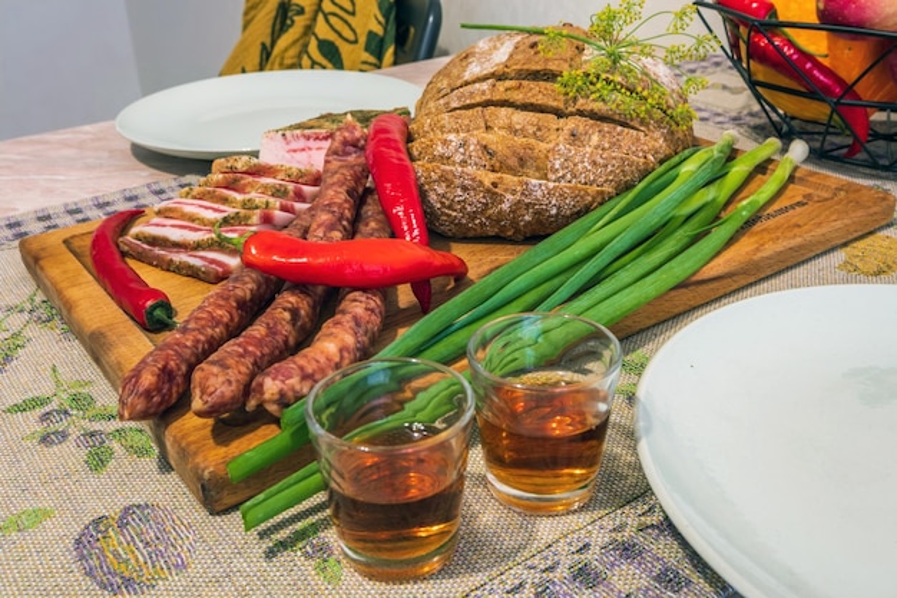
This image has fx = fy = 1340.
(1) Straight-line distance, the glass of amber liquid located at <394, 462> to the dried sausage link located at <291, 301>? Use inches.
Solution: 6.3 in.
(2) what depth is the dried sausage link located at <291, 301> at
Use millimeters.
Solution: 634 mm.
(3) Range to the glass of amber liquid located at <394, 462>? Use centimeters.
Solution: 49.5 cm.
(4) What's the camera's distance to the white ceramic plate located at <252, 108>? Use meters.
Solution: 1.024 m.
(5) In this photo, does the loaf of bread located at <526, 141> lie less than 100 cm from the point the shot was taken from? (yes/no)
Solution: Yes.
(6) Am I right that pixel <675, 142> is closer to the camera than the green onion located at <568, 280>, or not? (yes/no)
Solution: No.
